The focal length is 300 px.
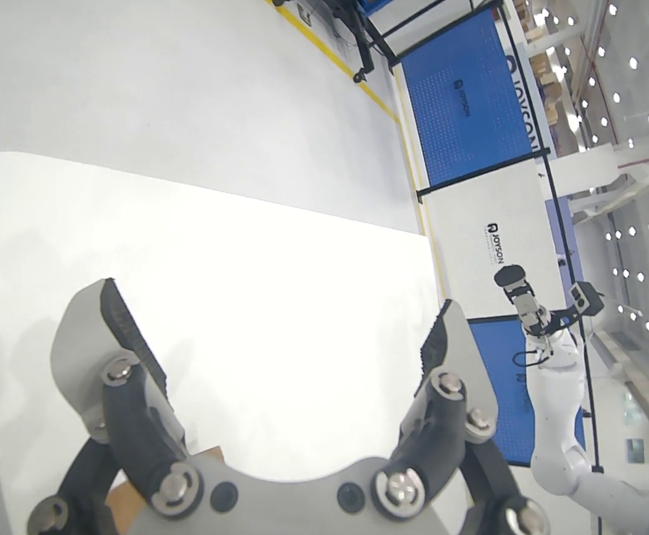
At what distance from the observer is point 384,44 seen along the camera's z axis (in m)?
3.268

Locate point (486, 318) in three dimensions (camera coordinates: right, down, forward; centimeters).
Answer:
(162.0, 50.9, 309.3)

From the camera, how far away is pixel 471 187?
3.166 meters

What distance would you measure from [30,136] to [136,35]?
0.555 meters

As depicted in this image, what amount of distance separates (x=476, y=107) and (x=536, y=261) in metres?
1.589

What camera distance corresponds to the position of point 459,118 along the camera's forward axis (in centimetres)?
318.7

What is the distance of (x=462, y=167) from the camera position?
3195mm

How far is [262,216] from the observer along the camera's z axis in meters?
0.336

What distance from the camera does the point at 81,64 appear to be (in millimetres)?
755

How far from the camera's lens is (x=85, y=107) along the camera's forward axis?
74.5 centimetres

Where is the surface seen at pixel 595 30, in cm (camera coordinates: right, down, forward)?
(305.2, -266.5, 341.3)

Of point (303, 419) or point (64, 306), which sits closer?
point (64, 306)

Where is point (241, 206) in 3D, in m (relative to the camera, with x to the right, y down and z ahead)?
(-0.088, -0.064, 0.311)

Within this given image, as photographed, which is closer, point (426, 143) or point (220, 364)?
point (220, 364)

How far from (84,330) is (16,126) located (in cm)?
90.5

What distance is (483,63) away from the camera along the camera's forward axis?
301.9 centimetres

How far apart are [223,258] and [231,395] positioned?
12.7 cm

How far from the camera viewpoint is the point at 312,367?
37.1 centimetres

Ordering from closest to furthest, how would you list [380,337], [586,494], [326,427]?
[326,427] → [380,337] → [586,494]

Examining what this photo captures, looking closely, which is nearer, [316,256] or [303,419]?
[303,419]

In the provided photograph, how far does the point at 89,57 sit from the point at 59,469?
109.6 centimetres

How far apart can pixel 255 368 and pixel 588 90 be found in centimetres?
538.3

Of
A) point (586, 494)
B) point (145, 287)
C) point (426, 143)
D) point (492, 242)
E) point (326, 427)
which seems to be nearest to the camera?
point (145, 287)
